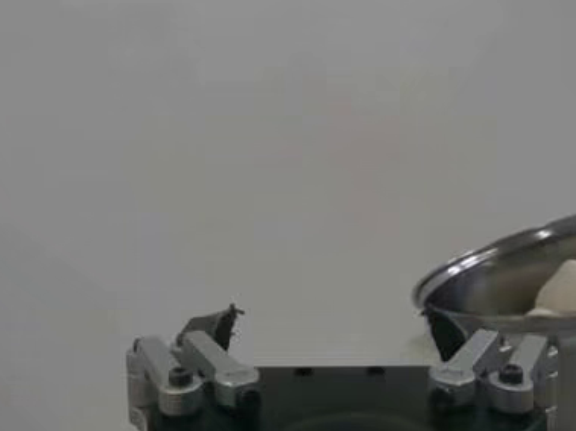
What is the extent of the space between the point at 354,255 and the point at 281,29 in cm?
31.9

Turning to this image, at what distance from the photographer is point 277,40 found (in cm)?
66.7

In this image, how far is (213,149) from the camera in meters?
0.662

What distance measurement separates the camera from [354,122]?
0.671 meters

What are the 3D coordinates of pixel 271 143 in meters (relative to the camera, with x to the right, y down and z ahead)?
(-0.022, -0.096, 0.666)

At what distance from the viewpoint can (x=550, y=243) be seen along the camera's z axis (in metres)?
0.427

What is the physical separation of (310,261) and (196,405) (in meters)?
0.520

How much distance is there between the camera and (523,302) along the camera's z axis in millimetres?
424

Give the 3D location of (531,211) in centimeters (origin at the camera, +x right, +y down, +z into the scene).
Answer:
(33.5, -0.5, 67.4)

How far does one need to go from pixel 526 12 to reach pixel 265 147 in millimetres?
413

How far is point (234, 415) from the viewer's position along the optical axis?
15.1cm

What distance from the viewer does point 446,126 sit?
675 millimetres

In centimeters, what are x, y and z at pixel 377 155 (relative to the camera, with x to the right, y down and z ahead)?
(12.2, -8.1, 67.2)

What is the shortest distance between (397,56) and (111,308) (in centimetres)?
50.6

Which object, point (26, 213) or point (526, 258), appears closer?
point (526, 258)

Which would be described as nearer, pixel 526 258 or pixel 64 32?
pixel 526 258

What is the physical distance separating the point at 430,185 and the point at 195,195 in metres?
0.316

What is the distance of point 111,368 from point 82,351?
0.043 meters

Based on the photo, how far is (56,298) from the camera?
651 millimetres

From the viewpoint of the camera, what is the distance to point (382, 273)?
67.2cm
